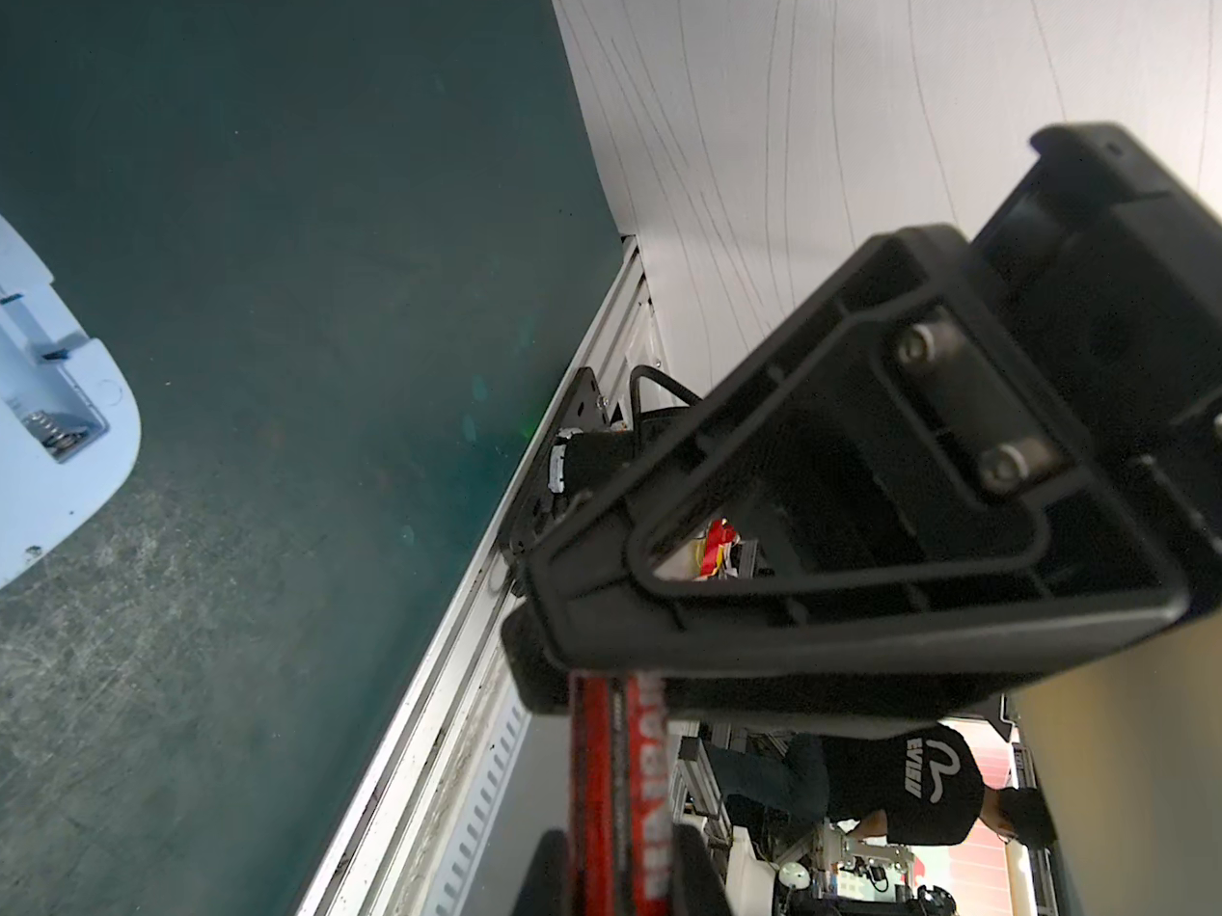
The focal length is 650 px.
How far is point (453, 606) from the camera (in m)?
0.39
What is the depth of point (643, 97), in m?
0.60
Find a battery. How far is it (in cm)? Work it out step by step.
Location: (622, 867)
Edge pixels: (573, 850), (670, 849)
Span in the image = √((670 - 573)² + (850 - 849)²) = 97 px
Physical span ≈ 1.4 cm
Depth = focal length · physical span / span in the image = 650 · 1.4 / 97 = 9.4 cm
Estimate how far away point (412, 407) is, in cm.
35.8
